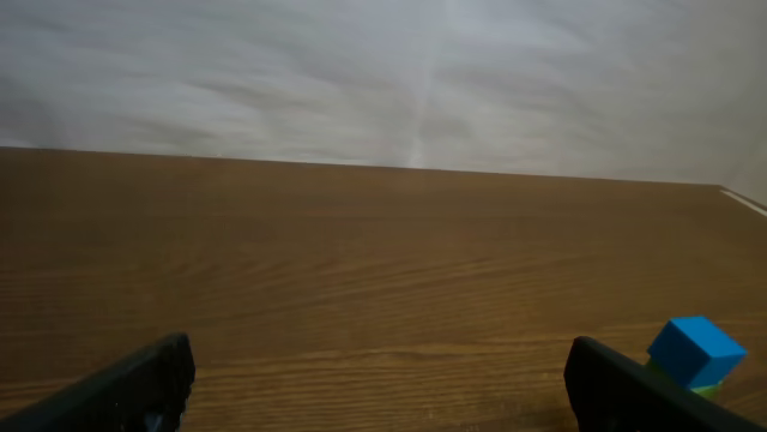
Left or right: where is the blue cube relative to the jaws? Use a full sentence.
From the hand's current position, the blue cube is to the right.

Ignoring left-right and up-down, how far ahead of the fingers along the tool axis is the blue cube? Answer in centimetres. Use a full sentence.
The remaining forward travel before the fingers are even with the blue cube is 10.9 centimeters.

